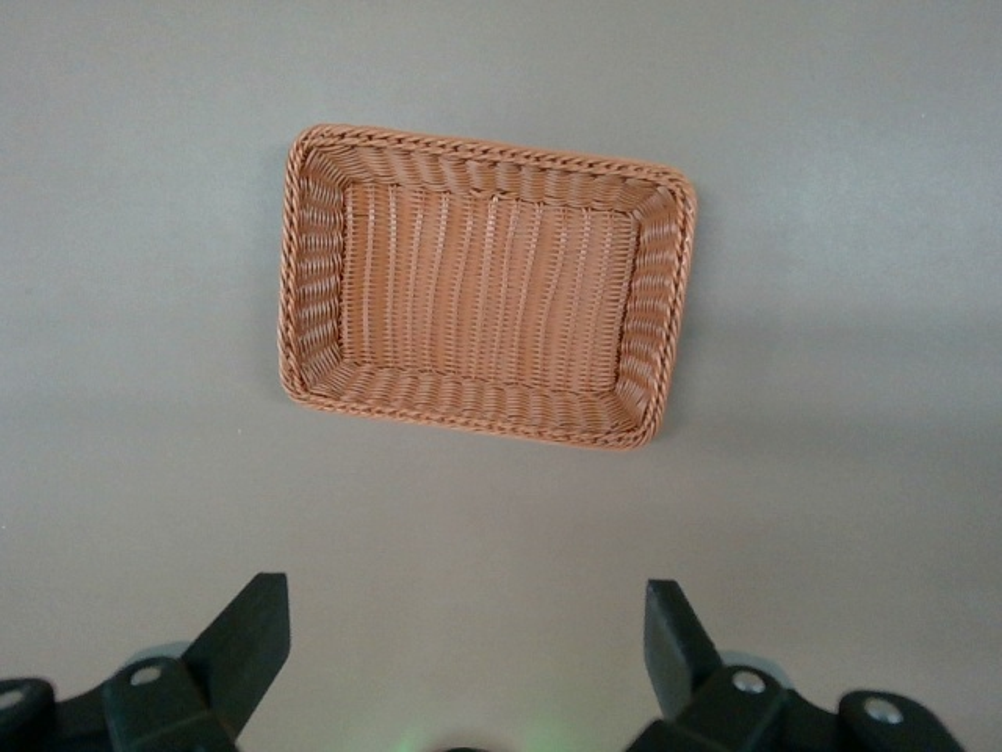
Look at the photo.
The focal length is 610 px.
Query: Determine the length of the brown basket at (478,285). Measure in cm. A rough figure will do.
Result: 34 cm
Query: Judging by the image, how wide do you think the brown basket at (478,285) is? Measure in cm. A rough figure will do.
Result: 24 cm
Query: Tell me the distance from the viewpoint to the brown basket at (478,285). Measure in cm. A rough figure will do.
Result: 57 cm
